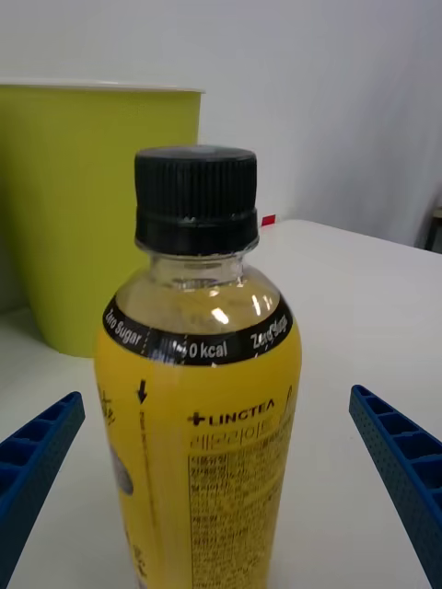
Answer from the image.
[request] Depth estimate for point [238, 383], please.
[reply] 8.5 centimeters
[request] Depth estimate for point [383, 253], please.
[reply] 59.3 centimeters
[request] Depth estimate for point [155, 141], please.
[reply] 26.4 centimeters
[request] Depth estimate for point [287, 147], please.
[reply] 63.4 centimeters
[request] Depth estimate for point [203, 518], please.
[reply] 10.5 centimeters
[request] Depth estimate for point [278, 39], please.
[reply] 53.5 centimeters
